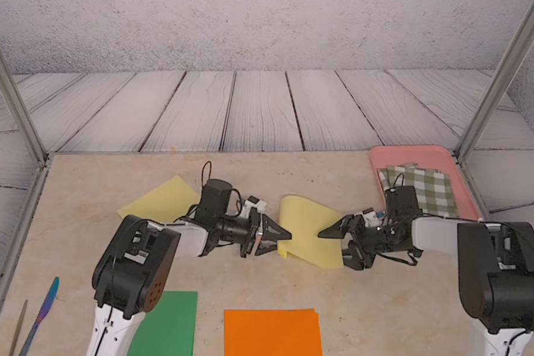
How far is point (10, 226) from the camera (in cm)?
112.4
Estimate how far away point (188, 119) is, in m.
1.187
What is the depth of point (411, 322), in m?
0.929
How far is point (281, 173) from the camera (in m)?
1.193
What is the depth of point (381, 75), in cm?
109.4
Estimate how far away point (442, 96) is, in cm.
113.8
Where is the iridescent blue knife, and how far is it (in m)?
(48, 304), 0.949 m
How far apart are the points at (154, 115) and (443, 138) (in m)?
0.798
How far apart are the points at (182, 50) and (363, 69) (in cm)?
43.8
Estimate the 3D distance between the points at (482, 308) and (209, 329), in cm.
52.4
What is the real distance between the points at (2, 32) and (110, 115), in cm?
30.8
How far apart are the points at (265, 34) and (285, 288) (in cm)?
57.0
